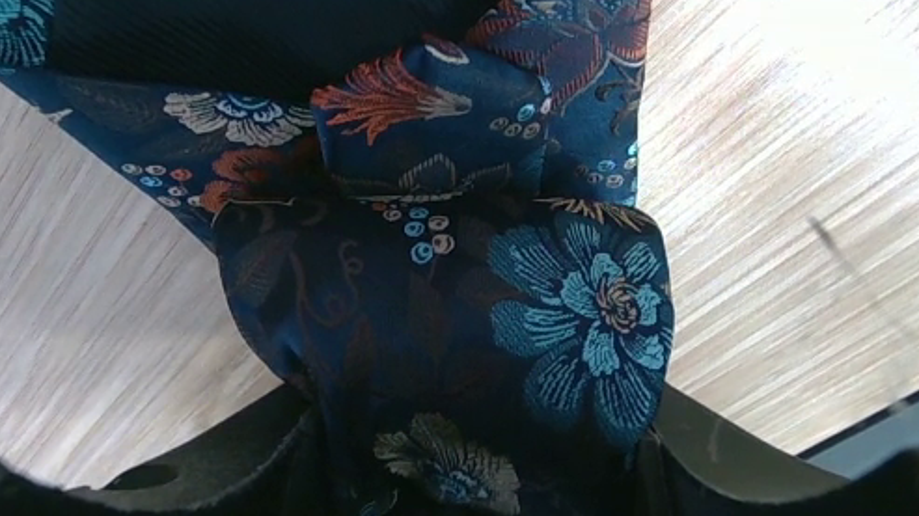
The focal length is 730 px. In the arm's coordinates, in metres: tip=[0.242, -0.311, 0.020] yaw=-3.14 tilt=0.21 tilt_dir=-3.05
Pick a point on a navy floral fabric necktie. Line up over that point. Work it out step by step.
Navy floral fabric necktie: pixel (440, 261)
Spot straight below the gripper: (471, 280)
Offset right in the image: about -0.010 m
Offset up in the image: about 0.052 m
Image right, in the arm's axes = (cos(yaw), sin(yaw)) = (cos(-3.14), sin(-3.14)) = (-1.000, -0.002)
Image up, in the arm's axes = (-sin(yaw), cos(yaw)) = (0.002, -1.000)
Move = offset right * image right + offset up * image up = -0.010 * (-1.000, -0.002) + 0.052 * (0.002, -1.000) = (0.010, -0.052) m
New position = tip + move = (0.242, -0.311) + (0.010, -0.052) = (0.252, -0.363) m
Length of the move = sqrt(0.010^2 + (-0.052)^2) = 0.053 m
Already lined up (within 0.02 m)? 0.053 >= 0.02, so no
